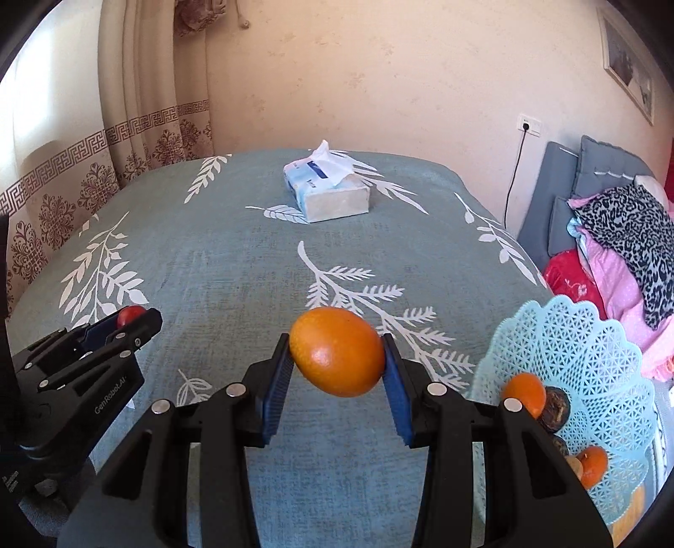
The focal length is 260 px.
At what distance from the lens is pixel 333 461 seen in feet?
0.460

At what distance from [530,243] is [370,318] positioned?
1.503m

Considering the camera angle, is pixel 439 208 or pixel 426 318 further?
pixel 439 208

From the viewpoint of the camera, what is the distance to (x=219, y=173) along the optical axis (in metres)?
0.446

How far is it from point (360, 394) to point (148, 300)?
0.255 meters

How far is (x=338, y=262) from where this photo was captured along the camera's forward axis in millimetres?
283

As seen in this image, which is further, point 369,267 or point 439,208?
point 439,208

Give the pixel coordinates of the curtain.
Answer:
(139,97)

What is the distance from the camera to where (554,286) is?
3.187 feet

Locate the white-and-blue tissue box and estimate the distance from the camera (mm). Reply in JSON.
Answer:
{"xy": [326, 189], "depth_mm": 317}

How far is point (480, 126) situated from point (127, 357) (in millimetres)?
1381

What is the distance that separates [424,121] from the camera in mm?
947

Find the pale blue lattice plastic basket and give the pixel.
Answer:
[590,345]

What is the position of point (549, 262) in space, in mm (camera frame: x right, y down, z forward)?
(1163, -77, 1038)

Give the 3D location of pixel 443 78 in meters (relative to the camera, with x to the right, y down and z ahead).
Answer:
(0.475, -0.860, 0.803)

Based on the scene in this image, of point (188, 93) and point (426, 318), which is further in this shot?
point (188, 93)

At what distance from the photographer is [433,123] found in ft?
3.116

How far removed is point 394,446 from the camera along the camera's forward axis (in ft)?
0.482

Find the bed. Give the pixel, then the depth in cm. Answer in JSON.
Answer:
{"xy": [236, 261], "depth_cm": 28.0}

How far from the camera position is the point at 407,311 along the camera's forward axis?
0.238m

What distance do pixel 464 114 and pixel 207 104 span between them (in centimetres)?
113.5

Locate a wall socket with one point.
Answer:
(533, 123)
